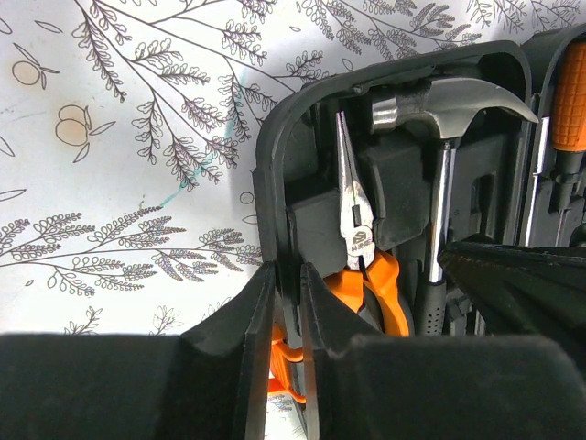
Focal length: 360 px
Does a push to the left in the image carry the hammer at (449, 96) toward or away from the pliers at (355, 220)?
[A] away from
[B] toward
[B] toward
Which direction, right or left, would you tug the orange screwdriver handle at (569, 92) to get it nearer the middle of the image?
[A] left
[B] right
[A] left
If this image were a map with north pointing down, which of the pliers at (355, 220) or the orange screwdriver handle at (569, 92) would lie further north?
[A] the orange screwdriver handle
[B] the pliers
[B] the pliers
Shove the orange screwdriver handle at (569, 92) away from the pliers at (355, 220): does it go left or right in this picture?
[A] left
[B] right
[B] right
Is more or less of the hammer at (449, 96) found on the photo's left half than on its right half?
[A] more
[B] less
[B] less
